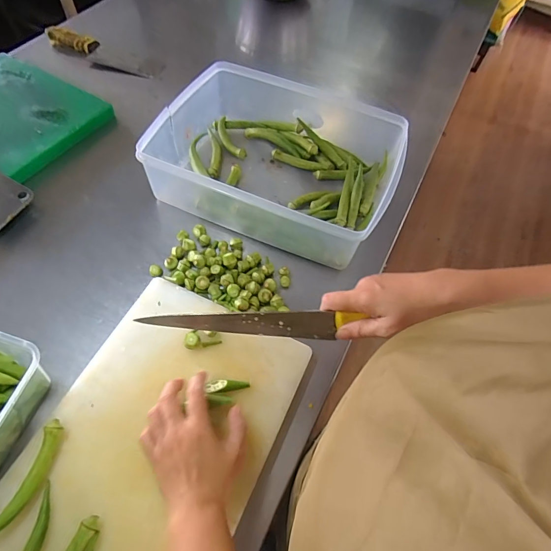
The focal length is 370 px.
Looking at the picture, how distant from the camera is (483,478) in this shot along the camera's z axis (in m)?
0.188

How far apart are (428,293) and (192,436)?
0.930 feet

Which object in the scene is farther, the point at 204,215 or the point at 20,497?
the point at 204,215

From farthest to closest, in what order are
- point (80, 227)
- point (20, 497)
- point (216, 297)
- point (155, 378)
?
point (80, 227) > point (216, 297) > point (155, 378) > point (20, 497)

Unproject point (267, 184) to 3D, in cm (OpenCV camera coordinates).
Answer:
(-1.4, -16.6, 68.1)

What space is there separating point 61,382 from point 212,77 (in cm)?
56.7

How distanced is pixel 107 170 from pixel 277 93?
0.334 meters

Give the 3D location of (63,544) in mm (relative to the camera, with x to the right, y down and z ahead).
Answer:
(-210, 267, 354)

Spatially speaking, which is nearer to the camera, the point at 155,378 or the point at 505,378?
the point at 505,378

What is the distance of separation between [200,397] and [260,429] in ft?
0.315

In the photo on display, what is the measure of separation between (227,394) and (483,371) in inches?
11.99

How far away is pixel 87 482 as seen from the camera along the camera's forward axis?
0.389m

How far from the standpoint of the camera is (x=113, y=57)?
0.853 meters

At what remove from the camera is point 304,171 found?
0.687 metres

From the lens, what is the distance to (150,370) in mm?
462

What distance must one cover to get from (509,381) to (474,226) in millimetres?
2063

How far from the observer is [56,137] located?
66.3 centimetres

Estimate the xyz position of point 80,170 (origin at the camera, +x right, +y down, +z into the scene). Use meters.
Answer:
(-0.333, -0.178, 0.632)

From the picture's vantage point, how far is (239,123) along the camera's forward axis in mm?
726

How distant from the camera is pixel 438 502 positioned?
19.0 centimetres

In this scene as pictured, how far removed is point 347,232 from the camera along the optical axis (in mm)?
492

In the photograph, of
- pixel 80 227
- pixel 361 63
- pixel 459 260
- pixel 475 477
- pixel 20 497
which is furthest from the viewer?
pixel 459 260

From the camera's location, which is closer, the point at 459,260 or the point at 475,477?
the point at 475,477
